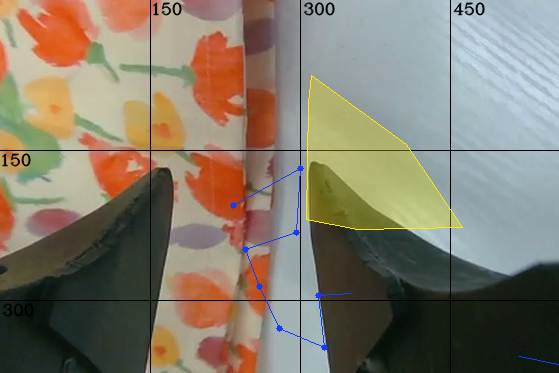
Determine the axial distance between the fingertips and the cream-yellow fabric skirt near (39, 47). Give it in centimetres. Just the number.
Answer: 7.4
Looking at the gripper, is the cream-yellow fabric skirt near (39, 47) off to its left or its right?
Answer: left
